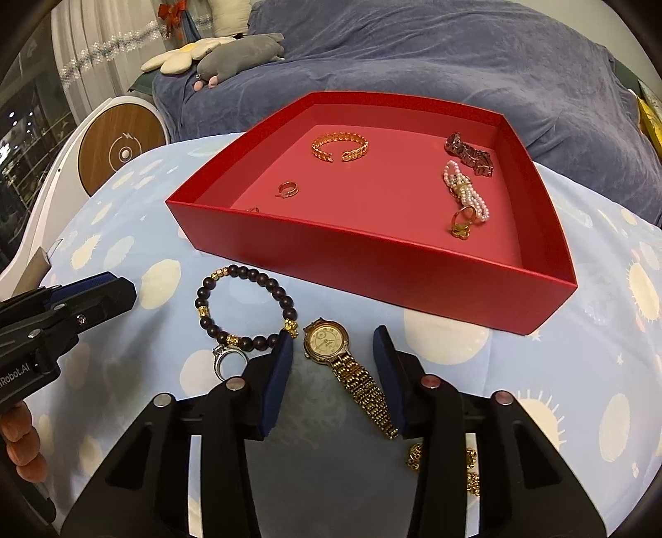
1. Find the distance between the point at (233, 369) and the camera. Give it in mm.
About 122 mm
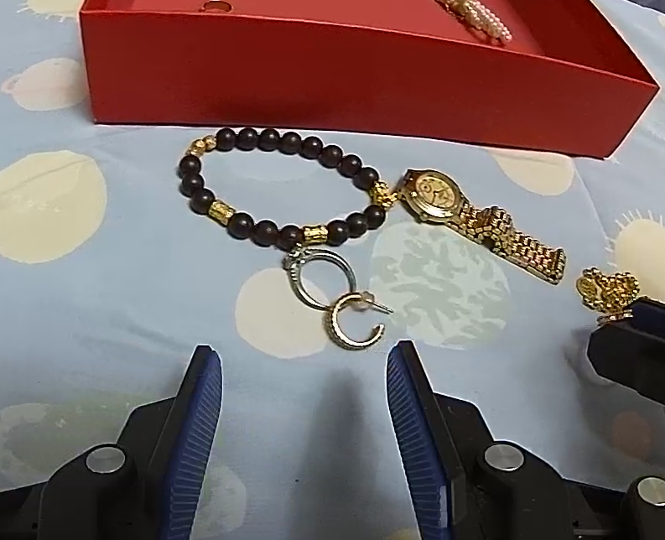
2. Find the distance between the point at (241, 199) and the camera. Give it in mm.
About 173 mm
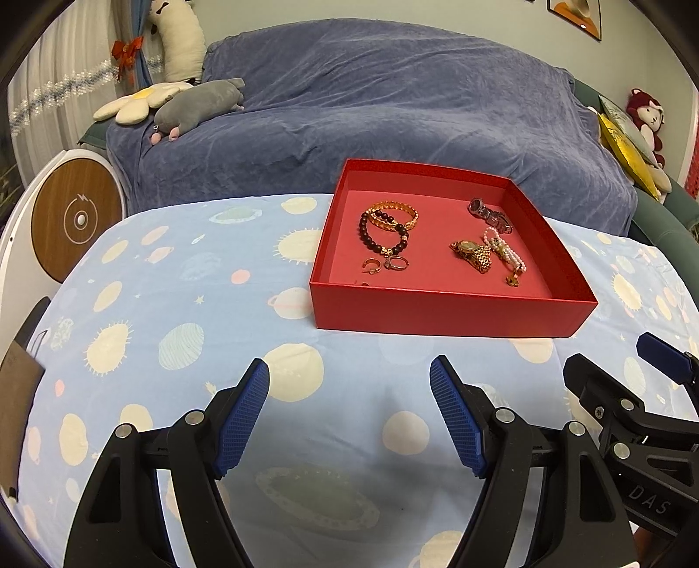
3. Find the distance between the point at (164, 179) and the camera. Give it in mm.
About 747 mm
